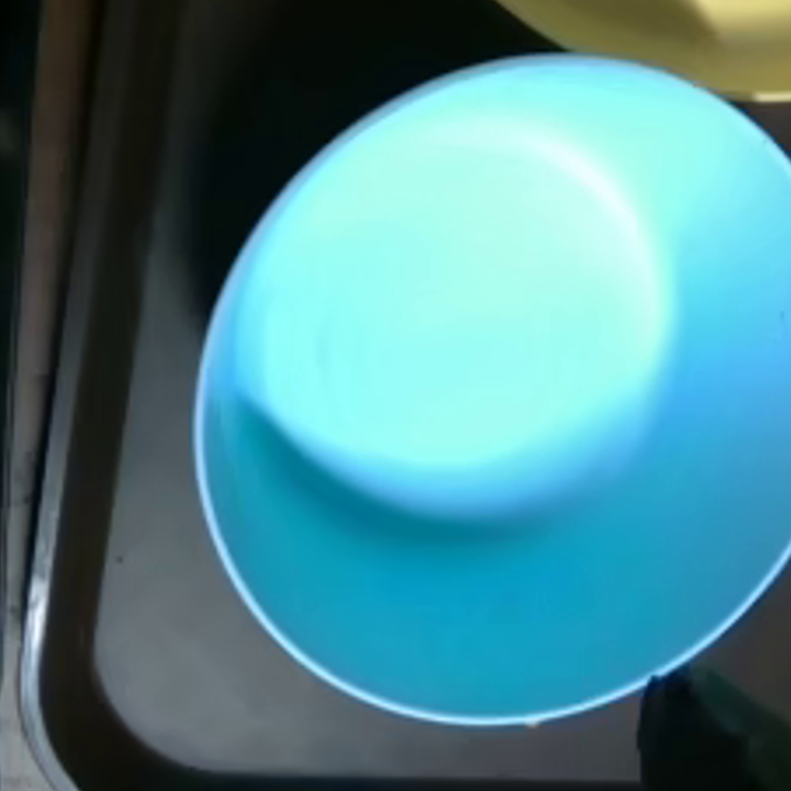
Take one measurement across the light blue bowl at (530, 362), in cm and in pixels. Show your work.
True span ≈ 12.0 cm
Opposite edges: (277, 637), (769, 145)
Apparent span = √((769 - 277)² + (637 - 145)²) = 696 px
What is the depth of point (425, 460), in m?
0.243
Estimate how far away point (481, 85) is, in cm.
18.6
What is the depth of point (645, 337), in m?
0.242
